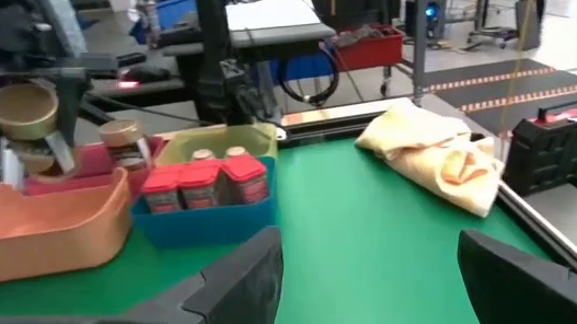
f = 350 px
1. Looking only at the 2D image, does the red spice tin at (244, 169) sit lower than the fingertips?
No.
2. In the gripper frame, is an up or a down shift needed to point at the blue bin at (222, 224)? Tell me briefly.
Go down.
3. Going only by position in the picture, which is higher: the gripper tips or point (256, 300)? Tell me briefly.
In the picture, the gripper tips appear higher than point (256, 300).
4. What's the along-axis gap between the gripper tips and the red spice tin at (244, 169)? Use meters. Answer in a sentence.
In the pointing direction, the distance still to close between the jaws and the red spice tin at (244, 169) is 0.372 m.
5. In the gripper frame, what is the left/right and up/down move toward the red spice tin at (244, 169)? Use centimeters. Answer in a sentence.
Move the gripper 14.5 cm to the left and 10.2 cm down.
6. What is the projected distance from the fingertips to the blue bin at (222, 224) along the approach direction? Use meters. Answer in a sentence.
For the fingertips to be even with the blue bin at (222, 224), the arm must advance 0.323 m.
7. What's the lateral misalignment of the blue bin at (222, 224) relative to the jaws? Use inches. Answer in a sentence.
Laterally, the blue bin at (222, 224) lies away from the gripper tips by 6.6 in to the left.
